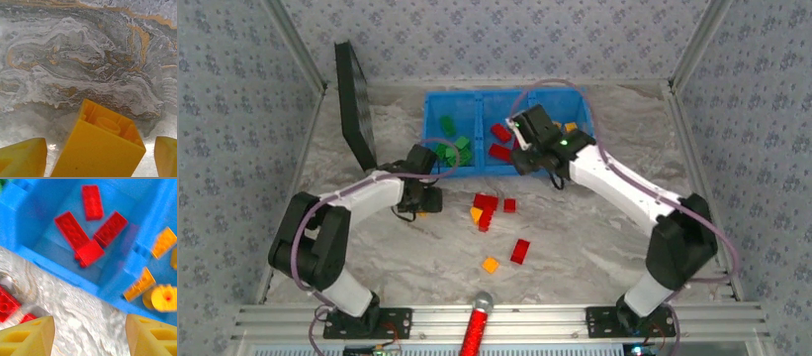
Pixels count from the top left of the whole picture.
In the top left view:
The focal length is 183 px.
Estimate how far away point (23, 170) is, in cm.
6.7
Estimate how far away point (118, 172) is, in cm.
7.7
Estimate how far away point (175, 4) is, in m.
0.095
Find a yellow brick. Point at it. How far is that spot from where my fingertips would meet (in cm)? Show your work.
Where the fingertips would meet: at (99, 147), depth ≈ 9.3 cm
Yellow brick: at (95, 162), depth ≈ 7.6 cm
Ahead = object depth - fingertip depth = 7.6 - 9.3 = -1.7 cm
Right of the fingertips ≈ -0.2 cm
Down from the fingertips ≈ 0.0 cm
Distance = √(ahead² + right² + down²) = √((-1.7)² + (-0.2)² + 0.0²) = 1.7 cm
